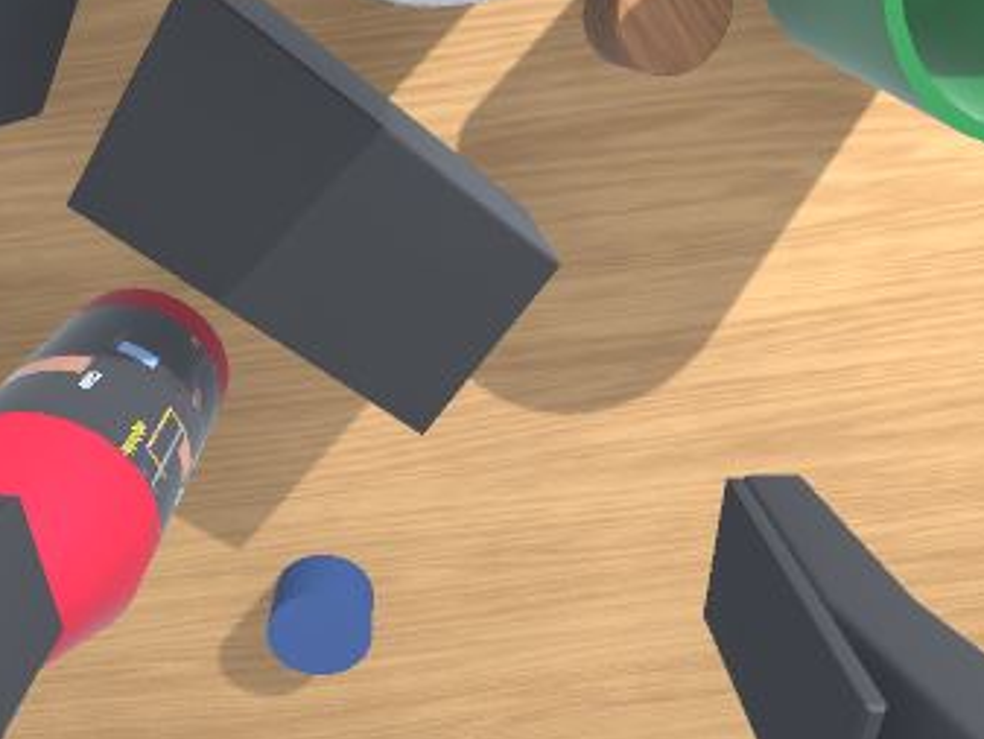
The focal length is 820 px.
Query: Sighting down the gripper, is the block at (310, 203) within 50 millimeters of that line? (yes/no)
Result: yes
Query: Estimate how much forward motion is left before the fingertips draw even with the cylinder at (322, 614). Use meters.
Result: approximately 0.133 meters
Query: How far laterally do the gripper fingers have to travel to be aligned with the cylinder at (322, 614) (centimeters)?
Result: left: 3.2 centimeters
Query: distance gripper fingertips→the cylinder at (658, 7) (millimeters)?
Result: approximately 148 millimeters
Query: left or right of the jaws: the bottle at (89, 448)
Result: left
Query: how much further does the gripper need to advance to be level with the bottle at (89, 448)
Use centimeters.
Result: approximately 6.2 centimeters
